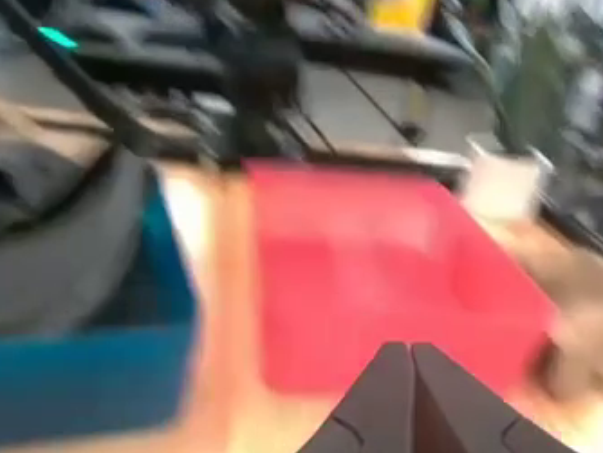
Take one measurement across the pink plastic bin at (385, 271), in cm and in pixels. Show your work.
Real span ~ 21.3 cm
Edge pixels: (260, 278), (525, 275)
Span in the image = sqrt((525 - 260)**2 + (278 - 275)**2) = 265 px
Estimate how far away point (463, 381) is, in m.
0.087
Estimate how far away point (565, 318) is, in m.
0.406
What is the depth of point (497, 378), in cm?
38.3
